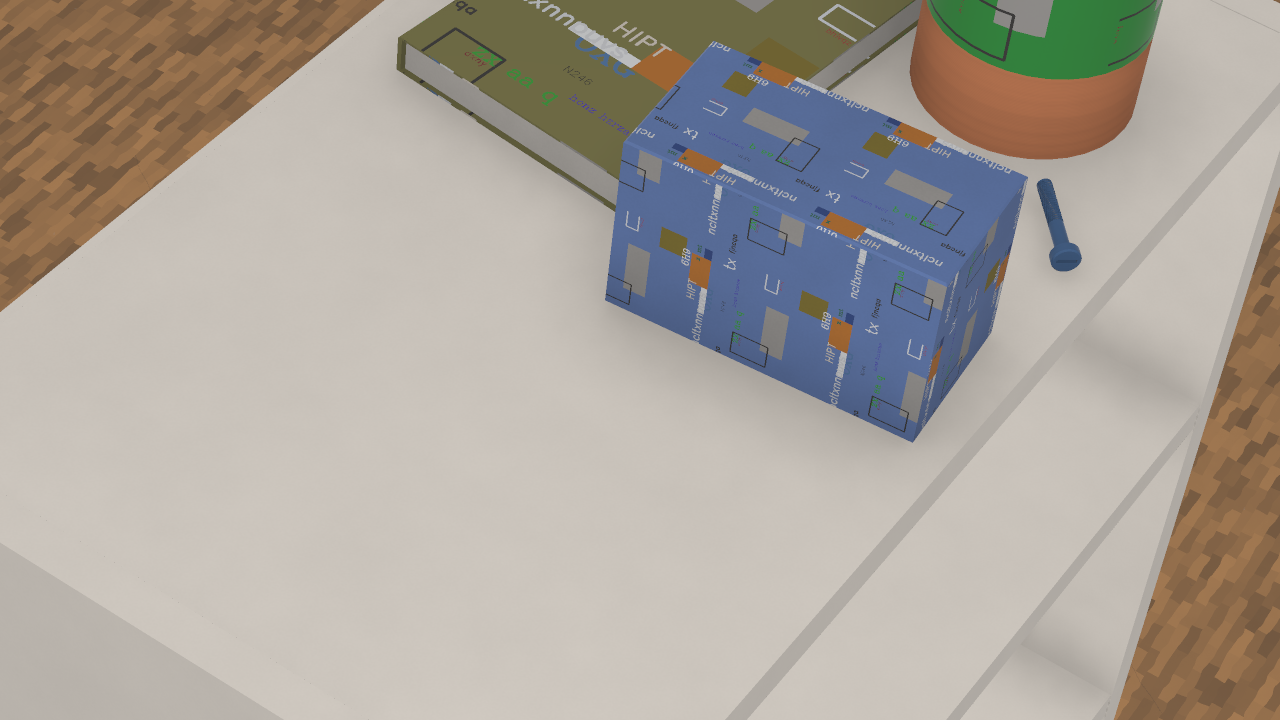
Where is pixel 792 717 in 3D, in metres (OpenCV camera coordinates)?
(0.060, 0.142, 1.317)

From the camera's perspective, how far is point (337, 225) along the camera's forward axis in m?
1.19

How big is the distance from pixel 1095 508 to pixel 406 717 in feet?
1.50

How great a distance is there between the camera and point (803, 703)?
132.3 cm

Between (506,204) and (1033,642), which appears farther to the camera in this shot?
(1033,642)

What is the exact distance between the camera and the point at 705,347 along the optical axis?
45.92 inches

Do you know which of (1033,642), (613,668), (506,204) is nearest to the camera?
(613,668)

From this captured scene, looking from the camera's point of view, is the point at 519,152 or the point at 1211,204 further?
the point at 1211,204

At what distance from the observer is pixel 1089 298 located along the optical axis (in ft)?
3.94

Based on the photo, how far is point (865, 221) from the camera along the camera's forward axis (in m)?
1.10

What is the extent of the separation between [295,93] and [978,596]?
14.06 inches

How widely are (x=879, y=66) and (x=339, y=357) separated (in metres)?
0.26

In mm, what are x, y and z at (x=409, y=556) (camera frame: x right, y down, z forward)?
(-75, 64, 1087)

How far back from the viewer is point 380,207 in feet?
3.94

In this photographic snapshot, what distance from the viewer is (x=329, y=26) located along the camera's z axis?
330.5 centimetres

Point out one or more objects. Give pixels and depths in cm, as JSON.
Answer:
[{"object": "box", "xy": [812, 238], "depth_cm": 110.6}]

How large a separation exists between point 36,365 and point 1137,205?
0.41 metres

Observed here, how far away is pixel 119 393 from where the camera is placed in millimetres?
1126
